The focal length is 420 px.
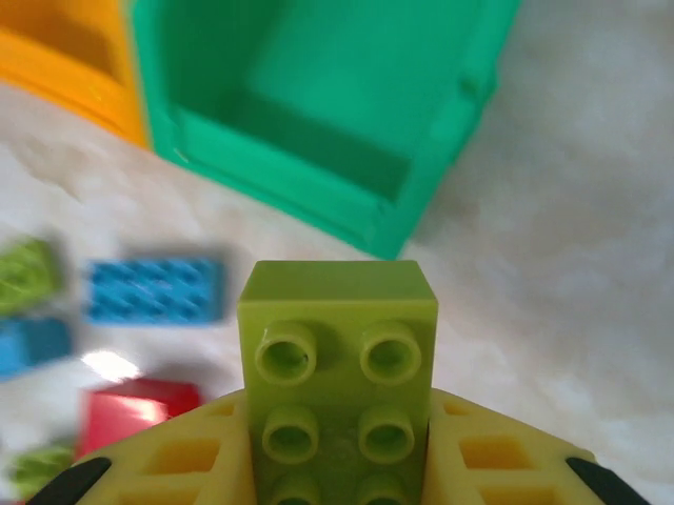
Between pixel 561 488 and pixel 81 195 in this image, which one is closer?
pixel 561 488

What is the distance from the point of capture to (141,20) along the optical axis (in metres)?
0.142

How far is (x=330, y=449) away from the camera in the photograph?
0.074m

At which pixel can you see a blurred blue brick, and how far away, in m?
[155, 290], 0.193 m

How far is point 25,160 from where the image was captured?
0.231 metres

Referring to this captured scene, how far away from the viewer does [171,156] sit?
0.180m

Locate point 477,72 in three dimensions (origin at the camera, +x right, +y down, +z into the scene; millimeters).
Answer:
(48, -63, 140)

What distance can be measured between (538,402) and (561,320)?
1.52 inches

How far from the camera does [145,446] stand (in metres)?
0.067

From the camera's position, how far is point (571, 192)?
0.190 metres

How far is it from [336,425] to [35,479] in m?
0.204

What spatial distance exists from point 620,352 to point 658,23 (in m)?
0.153

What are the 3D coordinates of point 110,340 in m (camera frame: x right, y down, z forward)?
(-0.119, 0.044, 0.216)

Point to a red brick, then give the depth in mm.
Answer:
[137,410], 178 mm

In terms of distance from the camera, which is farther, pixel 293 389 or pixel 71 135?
pixel 71 135

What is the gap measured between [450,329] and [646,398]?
0.088 m

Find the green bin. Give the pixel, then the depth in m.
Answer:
[305,95], 0.207 m

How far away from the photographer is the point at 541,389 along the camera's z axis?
0.186 meters

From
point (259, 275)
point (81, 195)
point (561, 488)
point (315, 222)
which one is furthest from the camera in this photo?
point (81, 195)

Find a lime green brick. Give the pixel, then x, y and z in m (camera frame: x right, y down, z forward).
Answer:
[337, 358], at (0.000, 0.017, 0.068)

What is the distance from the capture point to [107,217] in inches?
8.71
